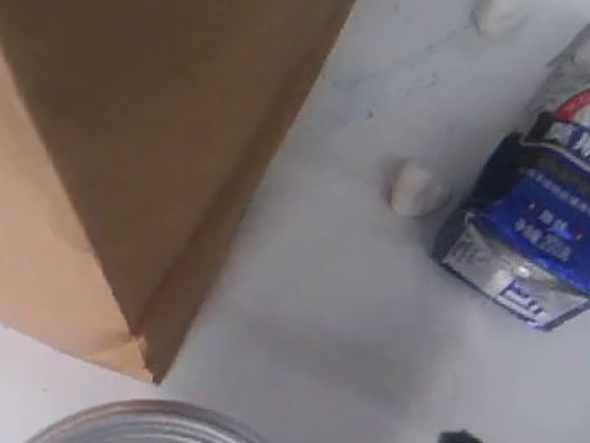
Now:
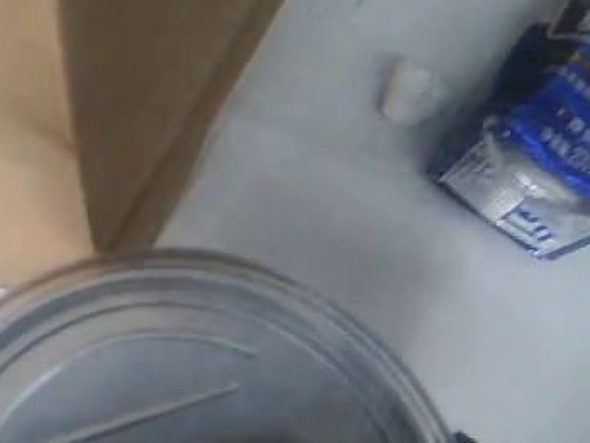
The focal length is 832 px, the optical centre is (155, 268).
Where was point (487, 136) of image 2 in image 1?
[470, 227]
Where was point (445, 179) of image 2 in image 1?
[446, 261]
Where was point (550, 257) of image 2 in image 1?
[546, 327]
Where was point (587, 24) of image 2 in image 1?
[552, 134]
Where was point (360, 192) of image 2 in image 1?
[374, 275]
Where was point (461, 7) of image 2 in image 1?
[460, 117]
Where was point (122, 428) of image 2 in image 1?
moved
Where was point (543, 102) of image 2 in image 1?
[516, 198]
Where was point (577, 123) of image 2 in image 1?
[547, 215]
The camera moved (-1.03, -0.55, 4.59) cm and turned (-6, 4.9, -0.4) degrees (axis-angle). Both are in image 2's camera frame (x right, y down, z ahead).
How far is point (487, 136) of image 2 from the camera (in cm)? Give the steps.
Same point in image 1: (470, 227)
Lens distortion: small
Corrected for the turn = (470, 227) rotated by (6, -4.9, 0.4) degrees = (394, 143)
Parallax in x = 394 − 487 = -93 px
Pixels from centre = 394 − 155 = 239 px
Depth = (focal length × move right − pixels from centre × move ahead) ÷ parallax = (832 × (-1.03) − 239 × 4.59) ÷ (-93) = (-856.96 − 1097.01) ÷ (-93) = -1953.97 ÷ (-93) = 21.0 cm
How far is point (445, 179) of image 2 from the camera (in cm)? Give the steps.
Same point in image 1: (446, 261)
Lens distortion: small
Corrected for the turn = (446, 261) rotated by (6, -4.9, 0.4) degrees = (370, 176)
Parallax in x = 370 − 445 = -75 px
Pixels from centre = 370 − 155 = 215 px
Depth = (focal length × move right − pixels from centre × move ahead) ÷ parallax = (832 × (-1.03) − 215 × 4.59) ÷ (-75) = (-856.96 − 986.85) ÷ (-75) = -1843.81 ÷ (-75) = 24.6 cm
